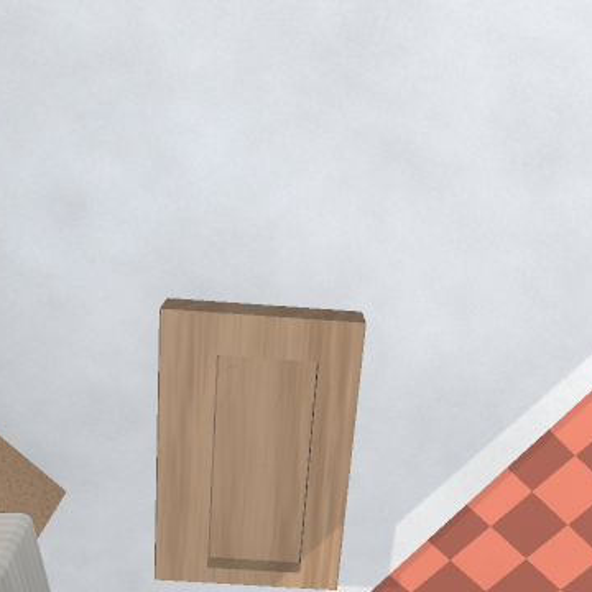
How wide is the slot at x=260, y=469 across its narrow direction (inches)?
1.2 in
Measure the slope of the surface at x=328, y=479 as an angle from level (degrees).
0 degrees
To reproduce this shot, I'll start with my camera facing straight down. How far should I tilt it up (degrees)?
15 degrees
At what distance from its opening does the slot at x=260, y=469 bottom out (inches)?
0.2 in
